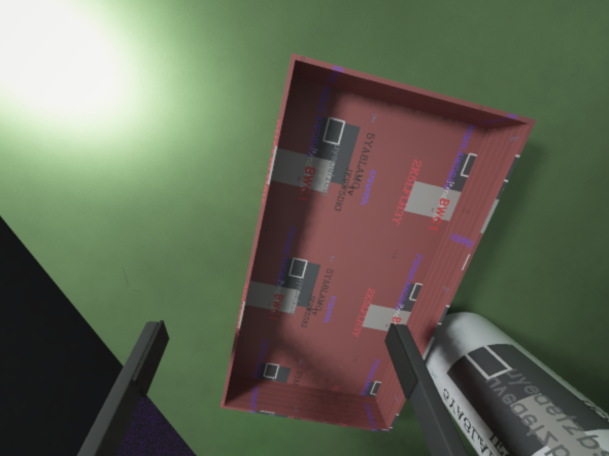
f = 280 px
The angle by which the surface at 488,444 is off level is 90 degrees.
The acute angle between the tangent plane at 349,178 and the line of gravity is 90 degrees.
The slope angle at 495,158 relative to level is 90 degrees.
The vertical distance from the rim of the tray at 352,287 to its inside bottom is 2.5 centimeters.
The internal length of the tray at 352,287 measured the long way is 18.2 centimeters.
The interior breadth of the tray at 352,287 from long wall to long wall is 10.4 centimeters.
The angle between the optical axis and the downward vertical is 15 degrees.
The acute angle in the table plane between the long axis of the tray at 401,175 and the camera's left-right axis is 76 degrees.
